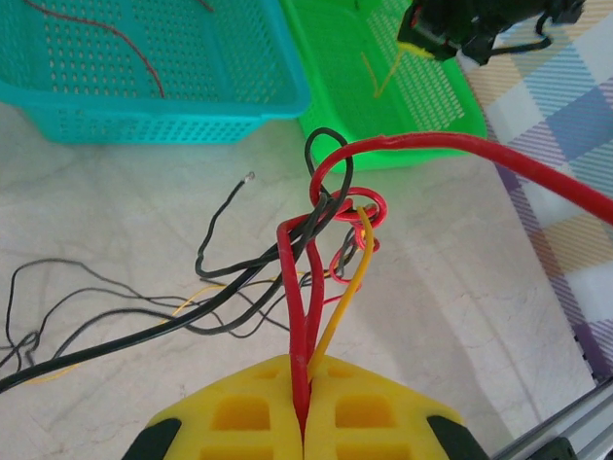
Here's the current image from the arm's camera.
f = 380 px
(1) How far back from the lens is the surface at (235, 234)?
(A) 32.6 inches
(B) 15.5 inches
Solution: B
(2) Distance of the surface at (492, 163) from the lens?
(A) 26.9 inches
(B) 9.4 inches
(C) 15.9 inches
Solution: A
(3) depth from camera for the surface at (372, 364)
(A) 9.3 inches
(B) 16.1 inches
Solution: B
(4) Now find how far the surface at (372, 364) is from the surface at (235, 234).
(A) 7.9 inches
(B) 11.6 inches
(C) 16.9 inches
(D) 24.8 inches
Solution: A
(5) So how far away from us is the surface at (49, 235) in this picture?
(A) 45.3 inches
(B) 12.3 inches
(C) 23.6 inches
Solution: B
